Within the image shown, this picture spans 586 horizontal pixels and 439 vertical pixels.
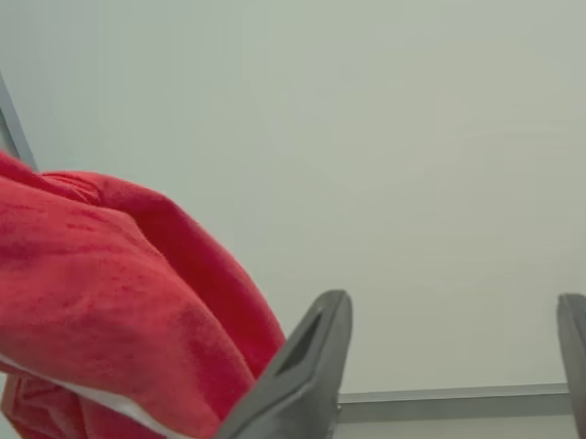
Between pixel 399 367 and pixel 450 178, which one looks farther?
pixel 399 367

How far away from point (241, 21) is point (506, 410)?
2.346 ft

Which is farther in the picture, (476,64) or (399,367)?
(399,367)

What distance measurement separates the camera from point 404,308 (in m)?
0.784

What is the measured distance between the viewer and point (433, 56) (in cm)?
66.3

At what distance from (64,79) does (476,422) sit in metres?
0.821

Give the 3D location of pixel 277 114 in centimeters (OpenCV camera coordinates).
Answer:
(-1.7, -14.6, 76.5)

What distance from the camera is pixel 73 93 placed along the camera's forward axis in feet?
2.848

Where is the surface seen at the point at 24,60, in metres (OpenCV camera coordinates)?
(-0.374, -0.226, 0.878)

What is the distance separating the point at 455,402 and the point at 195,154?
1.943 feet

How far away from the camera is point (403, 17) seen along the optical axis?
665 millimetres

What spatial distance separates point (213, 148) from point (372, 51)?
0.275 m

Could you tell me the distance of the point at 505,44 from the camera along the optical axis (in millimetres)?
626

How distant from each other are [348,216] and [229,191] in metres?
0.183

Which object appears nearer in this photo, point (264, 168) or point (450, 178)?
point (450, 178)

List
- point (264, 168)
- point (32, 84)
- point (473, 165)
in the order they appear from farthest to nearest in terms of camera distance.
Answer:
point (32, 84)
point (264, 168)
point (473, 165)

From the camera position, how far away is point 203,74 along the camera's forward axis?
78.6 cm

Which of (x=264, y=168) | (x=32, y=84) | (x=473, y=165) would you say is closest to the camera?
(x=473, y=165)

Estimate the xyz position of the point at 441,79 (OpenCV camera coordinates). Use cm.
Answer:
(19.1, -18.5, 66.8)

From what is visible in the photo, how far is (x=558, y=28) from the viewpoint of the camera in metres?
0.597

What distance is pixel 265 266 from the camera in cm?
84.8

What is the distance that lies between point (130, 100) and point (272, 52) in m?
0.230

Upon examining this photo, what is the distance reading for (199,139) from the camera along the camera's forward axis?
0.820 meters
